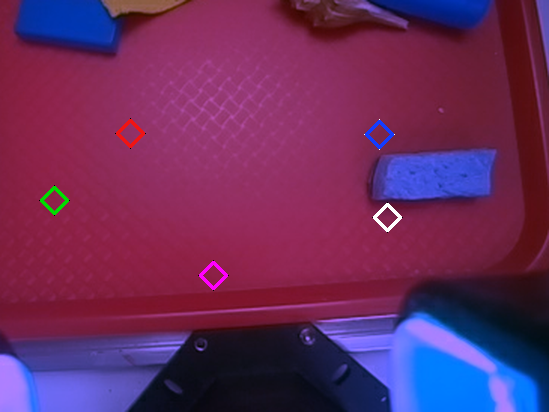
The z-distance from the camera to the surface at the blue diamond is 31.0 centimetres.
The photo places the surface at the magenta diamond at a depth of 29.3 centimetres.
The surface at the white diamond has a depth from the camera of 30.8 centimetres.
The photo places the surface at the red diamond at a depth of 29.0 centimetres.
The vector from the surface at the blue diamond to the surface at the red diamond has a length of 15.2 centimetres.
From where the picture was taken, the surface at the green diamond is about 28.3 centimetres away.
